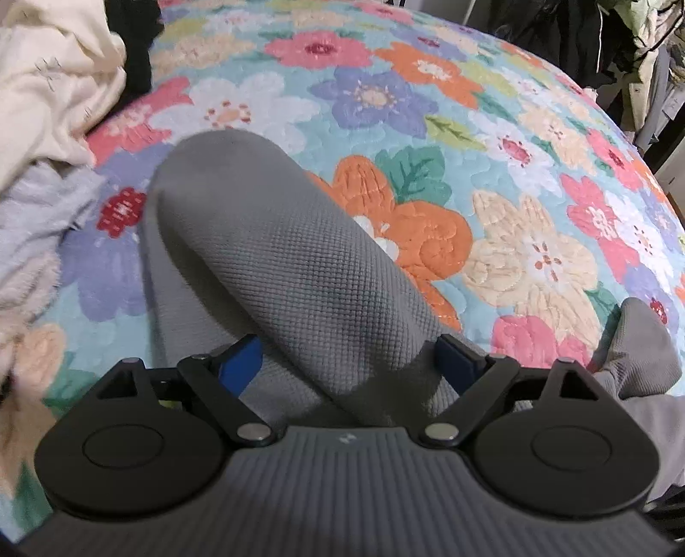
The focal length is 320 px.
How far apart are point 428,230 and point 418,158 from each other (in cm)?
8.5

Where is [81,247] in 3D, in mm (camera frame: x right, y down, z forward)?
(-197, -16, 178)

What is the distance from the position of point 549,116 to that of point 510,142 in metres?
0.206

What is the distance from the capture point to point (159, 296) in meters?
0.167

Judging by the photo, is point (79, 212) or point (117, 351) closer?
point (117, 351)

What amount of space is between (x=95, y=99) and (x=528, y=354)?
1.460 ft

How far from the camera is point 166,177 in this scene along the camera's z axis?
0.665ft

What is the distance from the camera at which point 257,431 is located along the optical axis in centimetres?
6.1

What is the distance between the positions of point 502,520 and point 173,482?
5.7 cm

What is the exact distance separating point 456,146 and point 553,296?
17.7 centimetres

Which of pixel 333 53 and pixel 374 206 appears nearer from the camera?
pixel 374 206

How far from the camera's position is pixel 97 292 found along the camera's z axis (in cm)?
16.6

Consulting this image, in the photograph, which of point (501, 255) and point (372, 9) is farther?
point (372, 9)

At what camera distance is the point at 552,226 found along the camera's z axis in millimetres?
273

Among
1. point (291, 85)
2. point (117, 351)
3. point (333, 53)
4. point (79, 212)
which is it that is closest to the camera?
point (117, 351)

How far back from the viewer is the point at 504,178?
29.4 centimetres

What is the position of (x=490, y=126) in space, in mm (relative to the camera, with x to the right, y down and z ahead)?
(181, -179, 346)

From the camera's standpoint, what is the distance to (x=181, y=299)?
6.56 inches

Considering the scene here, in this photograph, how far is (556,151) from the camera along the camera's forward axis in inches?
14.33

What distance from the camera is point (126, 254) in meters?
0.183

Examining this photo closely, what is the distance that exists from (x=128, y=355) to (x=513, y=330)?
254 millimetres

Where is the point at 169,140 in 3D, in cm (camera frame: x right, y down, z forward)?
(-16.0, -11.7, 24.4)

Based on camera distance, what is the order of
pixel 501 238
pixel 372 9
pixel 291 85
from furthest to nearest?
pixel 372 9, pixel 291 85, pixel 501 238
